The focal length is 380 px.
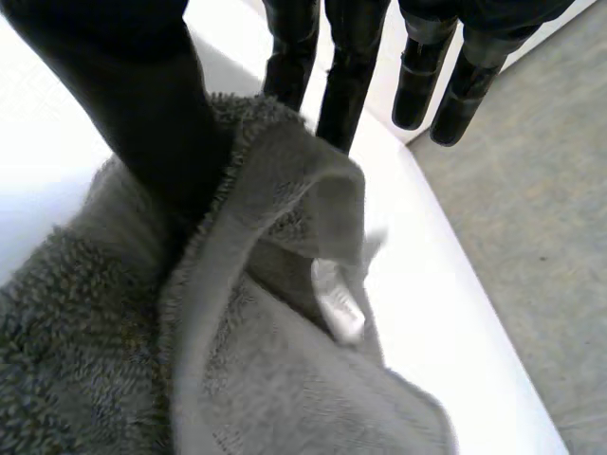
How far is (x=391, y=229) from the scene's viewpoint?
1.622 ft

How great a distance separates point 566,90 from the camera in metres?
0.63

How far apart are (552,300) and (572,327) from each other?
43 millimetres

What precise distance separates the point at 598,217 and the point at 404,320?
0.38 meters

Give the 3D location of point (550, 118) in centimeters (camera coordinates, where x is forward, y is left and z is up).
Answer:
(63.7, -43.1, 18.3)

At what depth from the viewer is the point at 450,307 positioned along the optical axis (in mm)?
478

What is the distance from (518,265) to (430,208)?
0.551 feet

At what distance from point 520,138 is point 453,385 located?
487 millimetres

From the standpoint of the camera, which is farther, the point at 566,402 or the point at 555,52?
the point at 555,52

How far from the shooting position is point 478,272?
2.078ft

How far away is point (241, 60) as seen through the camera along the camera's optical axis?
20.21 inches

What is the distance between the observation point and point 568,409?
491mm

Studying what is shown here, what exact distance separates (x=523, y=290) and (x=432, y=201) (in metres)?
0.22

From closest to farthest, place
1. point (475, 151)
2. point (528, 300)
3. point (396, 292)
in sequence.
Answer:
point (396, 292)
point (528, 300)
point (475, 151)

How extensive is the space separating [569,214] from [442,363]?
354 mm

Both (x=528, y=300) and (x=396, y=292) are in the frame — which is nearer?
(x=396, y=292)

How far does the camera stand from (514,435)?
1.313ft

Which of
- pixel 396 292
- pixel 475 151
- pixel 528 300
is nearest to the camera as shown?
pixel 396 292

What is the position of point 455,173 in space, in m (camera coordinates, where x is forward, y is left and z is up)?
(0.730, -0.305, 0.099)

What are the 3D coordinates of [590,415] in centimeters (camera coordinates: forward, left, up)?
(47.4, -37.1, -24.5)

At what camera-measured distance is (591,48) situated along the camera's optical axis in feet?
2.06

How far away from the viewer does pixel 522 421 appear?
0.43 metres

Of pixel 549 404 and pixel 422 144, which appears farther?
pixel 422 144
